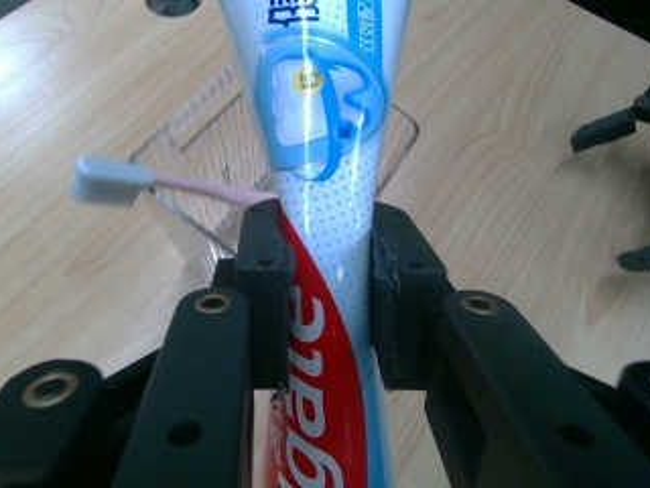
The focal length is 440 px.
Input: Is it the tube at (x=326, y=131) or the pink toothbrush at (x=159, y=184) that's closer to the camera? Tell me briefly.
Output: The closer one is the tube.
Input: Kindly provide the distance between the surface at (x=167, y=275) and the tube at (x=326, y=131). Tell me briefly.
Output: Roughly 8.8 inches.
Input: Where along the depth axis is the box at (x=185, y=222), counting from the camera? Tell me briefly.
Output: Depth: 6.9 inches.
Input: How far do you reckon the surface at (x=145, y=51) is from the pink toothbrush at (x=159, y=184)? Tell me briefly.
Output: 8.8 inches
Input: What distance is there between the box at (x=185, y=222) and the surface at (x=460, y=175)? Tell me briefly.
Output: The distance is about 9.1 inches.
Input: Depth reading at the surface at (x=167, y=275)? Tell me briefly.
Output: About 11.0 inches.
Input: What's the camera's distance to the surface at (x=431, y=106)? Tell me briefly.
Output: Roughly 14.3 inches from the viewpoint.
